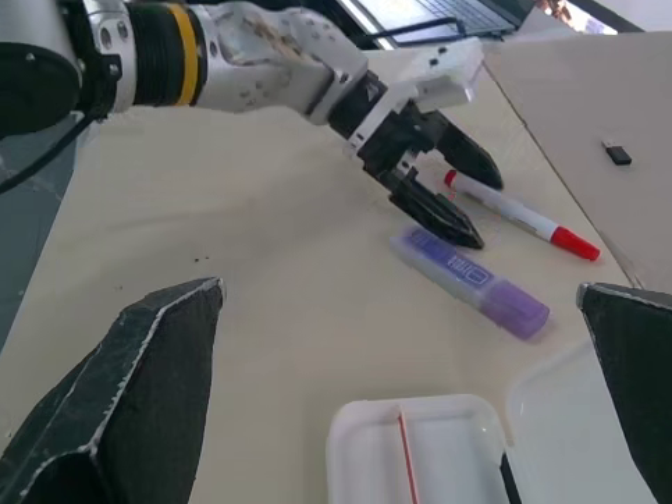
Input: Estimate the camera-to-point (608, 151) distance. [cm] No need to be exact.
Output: Around 47 centimetres.
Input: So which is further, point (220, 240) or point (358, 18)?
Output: It's point (358, 18).
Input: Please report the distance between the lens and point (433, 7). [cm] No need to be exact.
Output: Point (433, 7) sits about 111 centimetres away.
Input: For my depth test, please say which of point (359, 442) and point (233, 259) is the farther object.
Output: It's point (233, 259).
